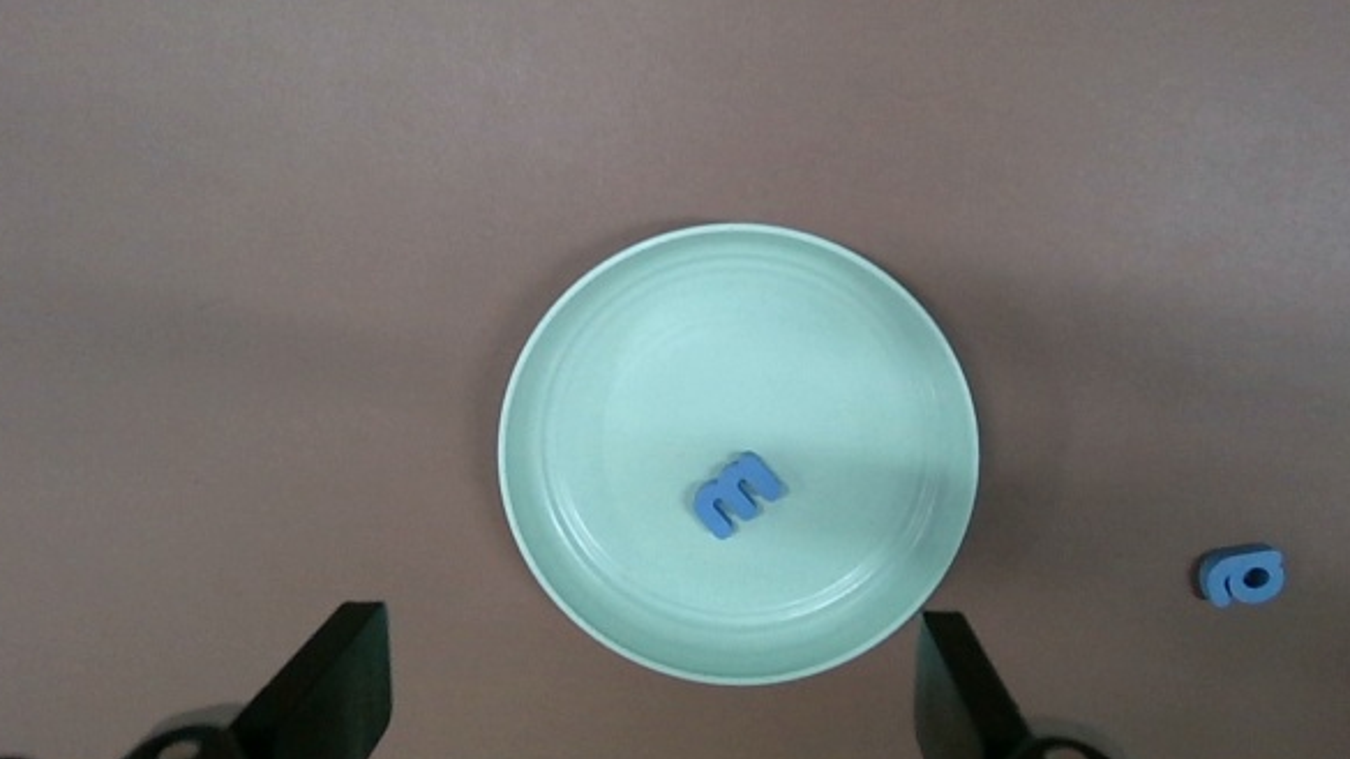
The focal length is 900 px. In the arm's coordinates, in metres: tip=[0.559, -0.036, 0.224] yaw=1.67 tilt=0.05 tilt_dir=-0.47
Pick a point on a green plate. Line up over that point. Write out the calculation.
Green plate: pixel (716, 342)
Where the gripper would land: (702, 391)
Error right in the picture ≈ 0.007 m
Error up in the picture ≈ 0.022 m
Picture right, in the arm's axes = (cos(yaw), sin(yaw)) = (cos(1.67), sin(1.67)) = (-0.099, 0.995)
Picture up, in the arm's axes = (-sin(yaw), cos(yaw)) = (-0.995, -0.099)
Move = error right · picture right + error up · picture up = 0.007 · (-0.099, 0.995) + 0.022 · (-0.995, -0.099) = (-0.023, 0.005) m
New position = tip + move = (0.559, -0.036) + (-0.023, 0.005) = (0.536, -0.031) m
Length of the move = √((-0.023)² + 0.005²) = 0.024 m
Lined up to begin with (within 0.02 m)? 0.024 ≥ 0.02, so no
